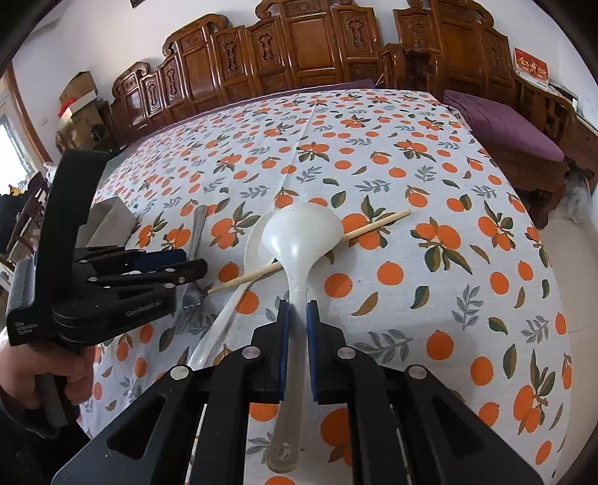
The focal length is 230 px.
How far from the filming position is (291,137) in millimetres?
345

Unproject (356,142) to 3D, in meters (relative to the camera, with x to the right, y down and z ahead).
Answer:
(0.085, -0.158, 0.298)

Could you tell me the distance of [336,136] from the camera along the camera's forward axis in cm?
31.9

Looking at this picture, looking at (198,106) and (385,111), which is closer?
(385,111)

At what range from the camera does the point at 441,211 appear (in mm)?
193

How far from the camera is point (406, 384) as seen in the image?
0.204 feet

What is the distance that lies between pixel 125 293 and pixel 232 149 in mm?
335

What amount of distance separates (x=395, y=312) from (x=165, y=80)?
182.3cm

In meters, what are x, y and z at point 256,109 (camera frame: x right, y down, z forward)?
(-0.105, -0.367, 0.507)

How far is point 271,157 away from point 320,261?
0.200 metres

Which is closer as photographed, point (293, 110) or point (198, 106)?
point (293, 110)

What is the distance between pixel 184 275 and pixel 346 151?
24.9 centimetres

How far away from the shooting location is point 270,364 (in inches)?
3.00

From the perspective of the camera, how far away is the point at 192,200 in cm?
29.3

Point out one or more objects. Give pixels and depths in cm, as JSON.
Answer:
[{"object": "white spoon", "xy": [253, 241], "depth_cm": 21.5}, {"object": "wooden chopstick", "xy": [377, 223], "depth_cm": 19.4}, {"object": "white ladle", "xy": [299, 235], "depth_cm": 14.8}, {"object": "fork", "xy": [198, 231], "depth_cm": 24.6}]

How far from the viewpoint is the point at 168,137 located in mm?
599

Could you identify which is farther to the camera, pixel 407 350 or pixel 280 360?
pixel 407 350

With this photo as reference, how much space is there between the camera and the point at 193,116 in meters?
1.173
